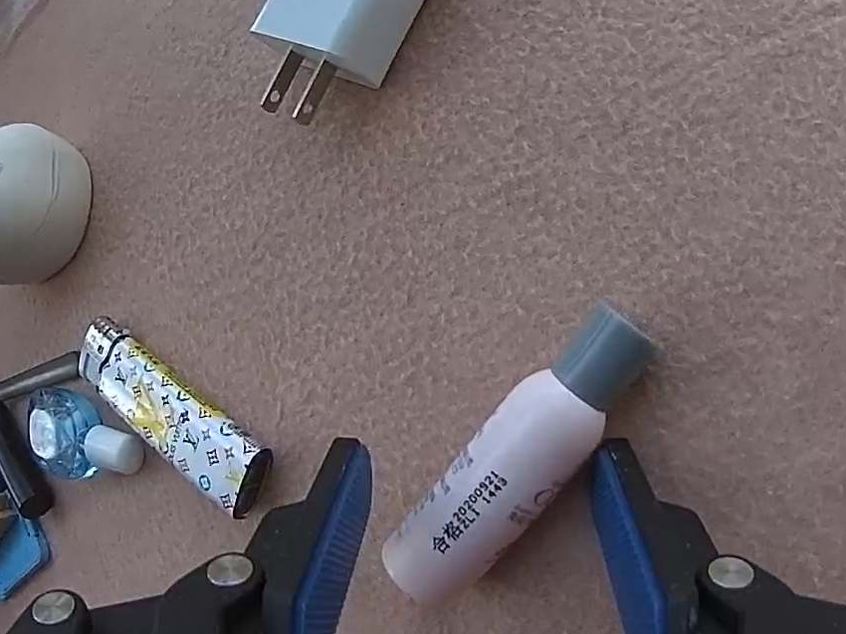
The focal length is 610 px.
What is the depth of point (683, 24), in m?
0.122
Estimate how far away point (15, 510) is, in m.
0.185
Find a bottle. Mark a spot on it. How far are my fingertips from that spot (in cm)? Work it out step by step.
Where the fingertips would meet: pixel (479, 461), depth ≈ 12.9 cm
Bottle: pixel (511, 482), depth ≈ 10.8 cm
Forward = object depth - fingertip depth = 10.8 - 12.9 = -2.1 cm
Right of the fingertips ≈ 0.6 cm
Down from the fingertips ≈ -0.2 cm
Total distance = √(forward² + right² + down²) = √((-2.1)² + 0.6² + (-0.2)²) = 2.2 cm
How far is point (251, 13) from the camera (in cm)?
16.7
